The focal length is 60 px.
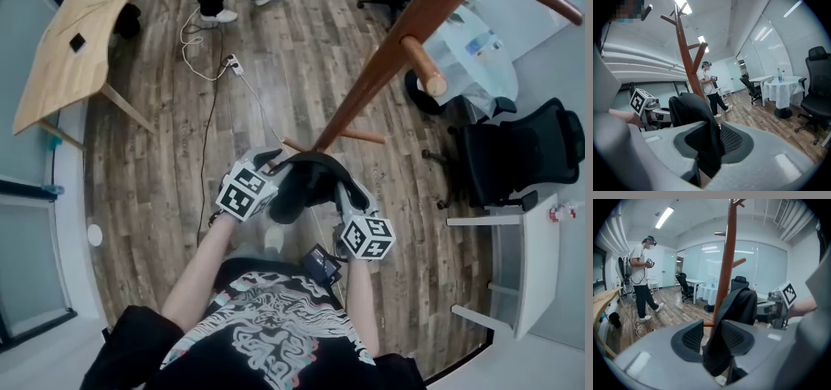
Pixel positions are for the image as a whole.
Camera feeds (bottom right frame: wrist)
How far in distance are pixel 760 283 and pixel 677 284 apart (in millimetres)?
4795

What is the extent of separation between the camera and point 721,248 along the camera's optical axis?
175.5cm

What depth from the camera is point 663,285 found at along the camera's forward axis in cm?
280.8

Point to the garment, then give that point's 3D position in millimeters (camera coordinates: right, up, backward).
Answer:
(742, 305), at (61, -26, -106)

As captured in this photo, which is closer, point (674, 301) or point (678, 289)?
point (674, 301)

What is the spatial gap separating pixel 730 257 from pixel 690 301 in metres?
2.179

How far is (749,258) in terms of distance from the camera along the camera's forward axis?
1.450m

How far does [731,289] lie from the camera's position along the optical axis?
1.662 meters

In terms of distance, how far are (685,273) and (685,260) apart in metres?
0.722

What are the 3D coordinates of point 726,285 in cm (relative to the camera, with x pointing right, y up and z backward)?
(4.0, 2.1, -15.5)

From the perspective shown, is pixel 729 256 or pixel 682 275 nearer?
pixel 729 256

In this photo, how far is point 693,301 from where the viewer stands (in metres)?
1.882

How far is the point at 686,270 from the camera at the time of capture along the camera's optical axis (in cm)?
270.4

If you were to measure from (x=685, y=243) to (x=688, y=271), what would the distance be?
1.799 meters

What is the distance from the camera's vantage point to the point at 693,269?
2.480 m

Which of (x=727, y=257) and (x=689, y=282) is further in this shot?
(x=689, y=282)

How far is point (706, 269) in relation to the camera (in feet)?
7.169

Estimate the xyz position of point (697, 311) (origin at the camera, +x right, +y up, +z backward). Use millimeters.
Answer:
(-442, -549, -1544)
